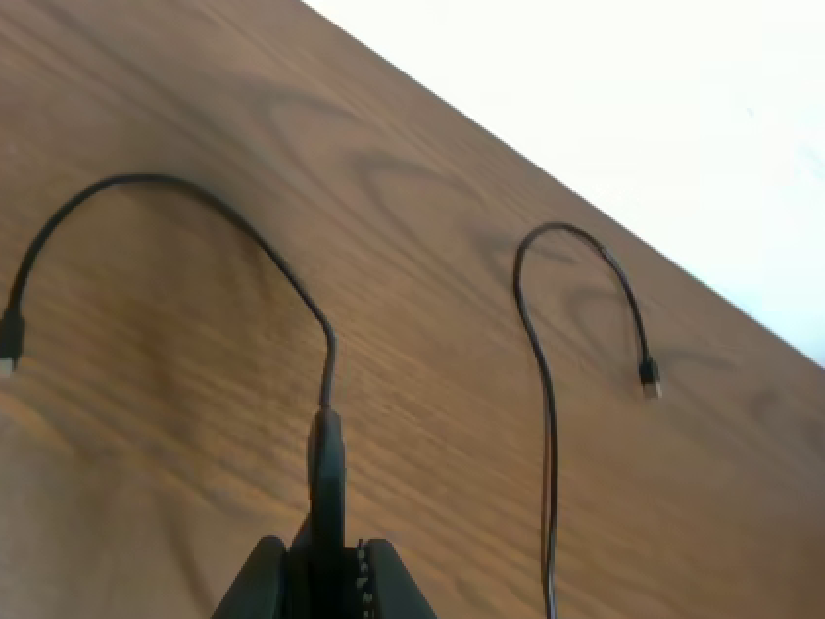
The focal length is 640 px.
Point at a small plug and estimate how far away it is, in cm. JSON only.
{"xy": [12, 328], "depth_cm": 31.5}
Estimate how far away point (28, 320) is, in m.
0.322
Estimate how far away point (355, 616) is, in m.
0.085
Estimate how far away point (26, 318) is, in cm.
32.1
